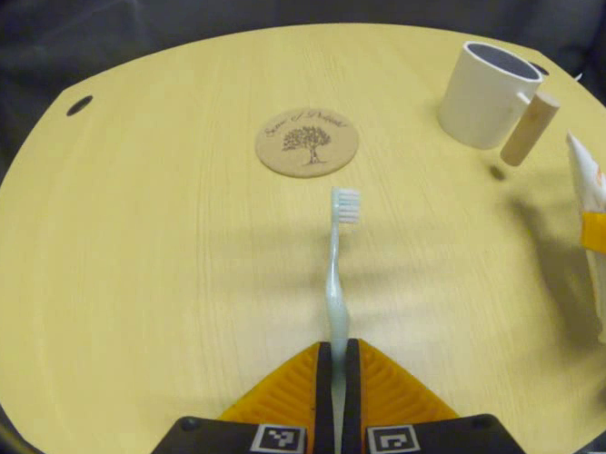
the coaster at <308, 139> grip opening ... 10 centimeters
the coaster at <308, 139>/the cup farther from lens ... The coaster
